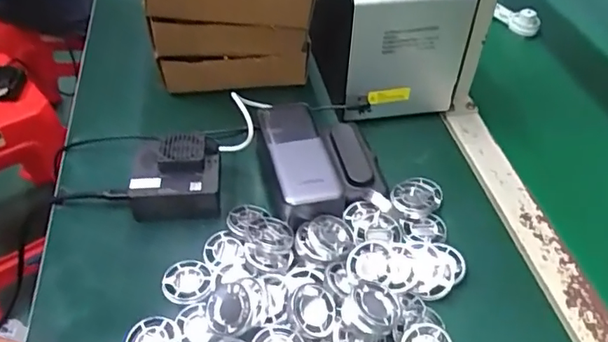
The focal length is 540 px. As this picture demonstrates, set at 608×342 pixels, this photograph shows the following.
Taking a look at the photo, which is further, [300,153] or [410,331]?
[300,153]

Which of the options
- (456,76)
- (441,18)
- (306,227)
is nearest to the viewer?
(306,227)

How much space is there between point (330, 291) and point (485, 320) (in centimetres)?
12.3

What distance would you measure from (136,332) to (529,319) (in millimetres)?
298

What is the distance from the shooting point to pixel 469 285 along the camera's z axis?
1.439ft

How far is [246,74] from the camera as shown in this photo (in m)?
0.595

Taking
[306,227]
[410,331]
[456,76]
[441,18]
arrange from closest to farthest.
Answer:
1. [410,331]
2. [306,227]
3. [441,18]
4. [456,76]

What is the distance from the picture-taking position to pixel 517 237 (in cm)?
48.4

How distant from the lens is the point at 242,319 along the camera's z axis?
0.383m

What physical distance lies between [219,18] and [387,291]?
0.309 meters

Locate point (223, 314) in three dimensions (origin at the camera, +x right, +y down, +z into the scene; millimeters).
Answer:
(-59, 104, 390)

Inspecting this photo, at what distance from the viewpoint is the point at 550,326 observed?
419 mm

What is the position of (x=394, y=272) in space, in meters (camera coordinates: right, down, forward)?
(0.069, 0.078, 0.415)

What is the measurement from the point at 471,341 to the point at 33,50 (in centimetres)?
114.8

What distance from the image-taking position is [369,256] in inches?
16.71

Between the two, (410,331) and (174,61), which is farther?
(174,61)

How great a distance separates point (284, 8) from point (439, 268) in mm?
287

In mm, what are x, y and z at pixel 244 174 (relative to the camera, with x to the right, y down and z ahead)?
(-58, 3, 518)

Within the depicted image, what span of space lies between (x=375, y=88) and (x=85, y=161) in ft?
0.970

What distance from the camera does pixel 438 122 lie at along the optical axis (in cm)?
58.3

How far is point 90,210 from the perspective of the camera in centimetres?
47.9

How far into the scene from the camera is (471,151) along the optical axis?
56.8cm

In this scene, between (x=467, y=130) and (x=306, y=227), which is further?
(x=467, y=130)
